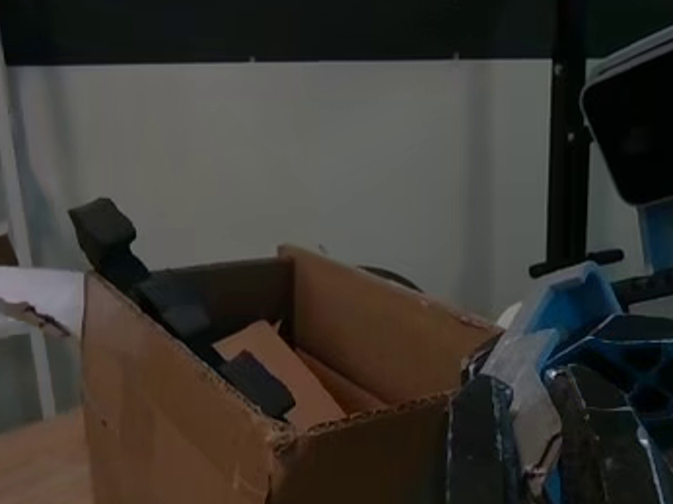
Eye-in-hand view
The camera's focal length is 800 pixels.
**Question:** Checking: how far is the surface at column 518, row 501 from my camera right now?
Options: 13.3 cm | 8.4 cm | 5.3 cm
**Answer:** 8.4 cm

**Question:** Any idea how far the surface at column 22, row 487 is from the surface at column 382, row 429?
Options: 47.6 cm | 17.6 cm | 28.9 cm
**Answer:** 47.6 cm

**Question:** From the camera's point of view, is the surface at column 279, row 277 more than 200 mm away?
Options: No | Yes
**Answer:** Yes

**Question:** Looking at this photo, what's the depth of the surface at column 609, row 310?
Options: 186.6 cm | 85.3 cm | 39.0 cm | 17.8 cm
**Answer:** 17.8 cm

